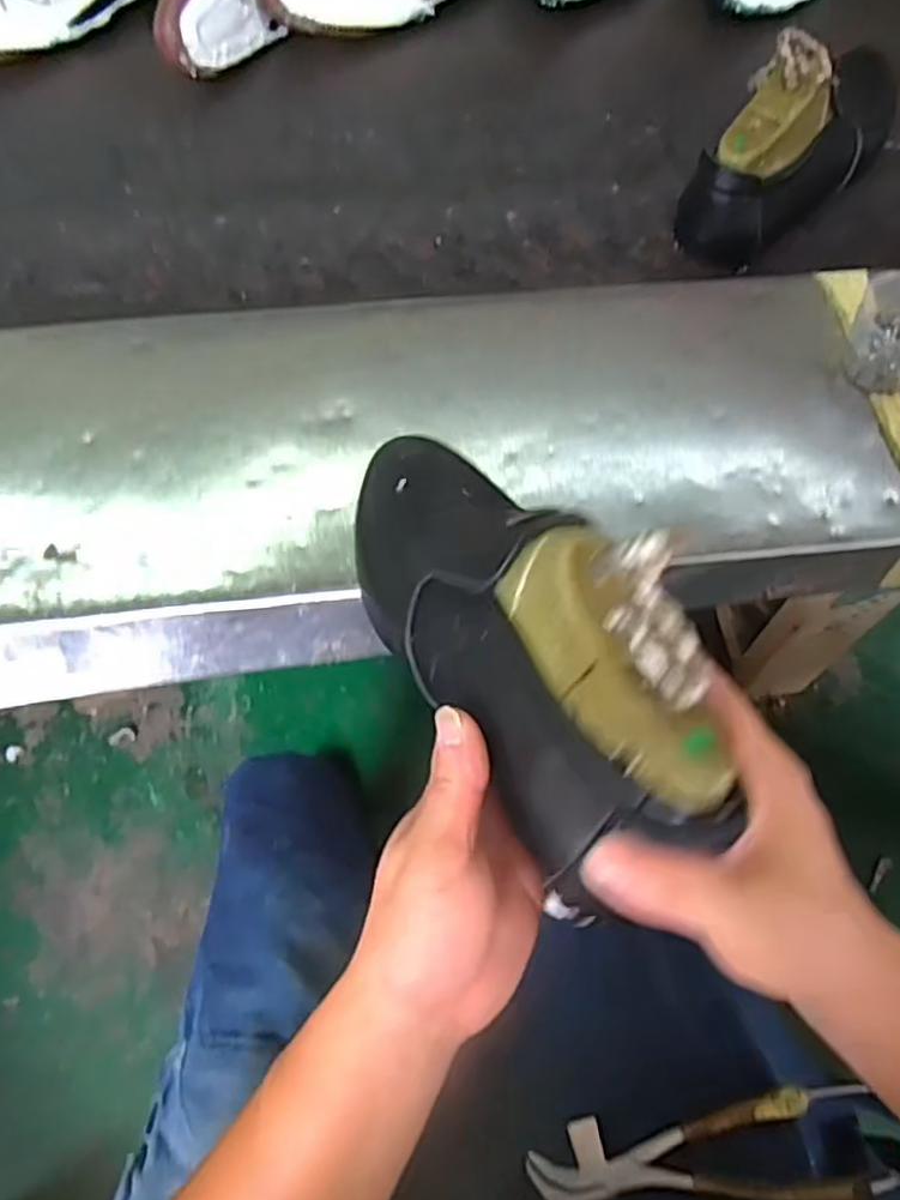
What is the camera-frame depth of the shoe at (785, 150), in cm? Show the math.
Edges: (859, 47), (716, 269)
Actual size across the view ≈ 20.3 cm
Size in the image = sqrt((859 - 716)^2 + (269 - 47)^2) = 264 px
Focal length ≈ 770 px
Depth = focal length * actual size / size in the image = 770 * 20.3 / 264 = 59.2 cm
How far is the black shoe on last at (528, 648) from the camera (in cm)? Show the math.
Edges: (417, 435), (694, 850)
Actual size across the view ≈ 22.0 cm
Size in the image = sqrt((694 - 417)^2 + (850 - 435)^2) = 499 px
Depth = focal length * actual size / size in the image = 770 * 22.0 / 499 = 33.9 cm
